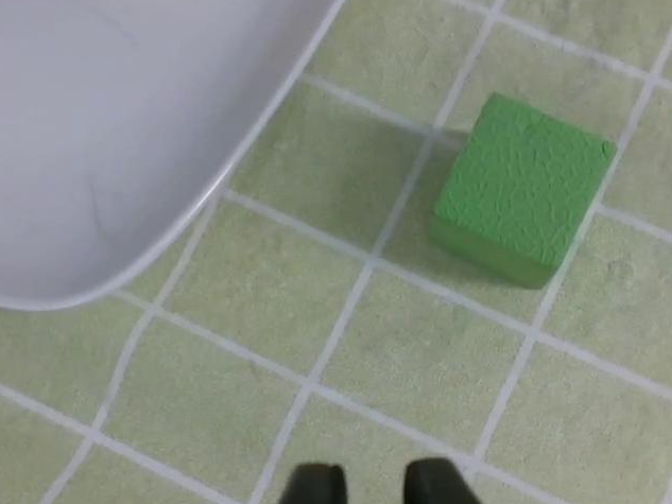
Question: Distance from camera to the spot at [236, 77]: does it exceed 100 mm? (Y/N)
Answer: Y

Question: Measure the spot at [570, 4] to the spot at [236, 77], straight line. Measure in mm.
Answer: 100

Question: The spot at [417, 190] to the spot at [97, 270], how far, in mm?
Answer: 92

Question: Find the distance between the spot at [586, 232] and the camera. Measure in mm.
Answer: 271

